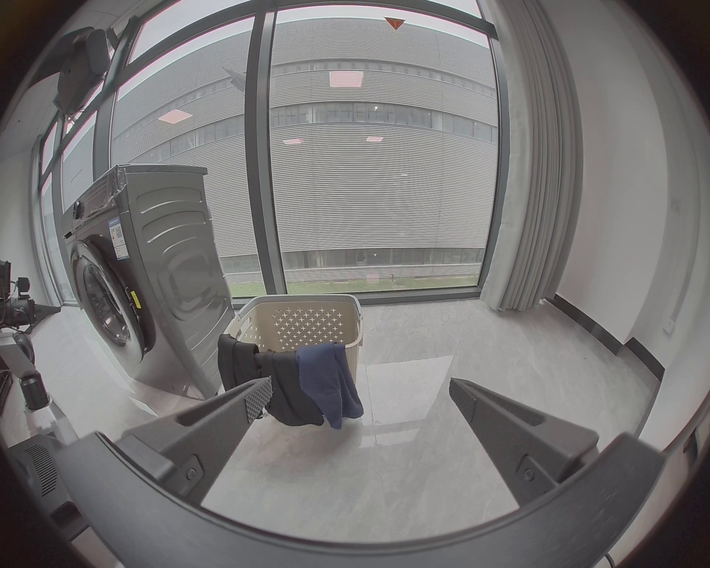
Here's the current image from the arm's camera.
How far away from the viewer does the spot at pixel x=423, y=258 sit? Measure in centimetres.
It's 123.9 centimeters away.
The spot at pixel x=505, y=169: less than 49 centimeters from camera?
No.
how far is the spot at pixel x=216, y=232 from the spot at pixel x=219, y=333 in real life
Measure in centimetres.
That's roughly 68.3 centimeters.
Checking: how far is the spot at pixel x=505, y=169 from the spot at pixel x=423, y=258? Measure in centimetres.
I get 82.7 centimeters.
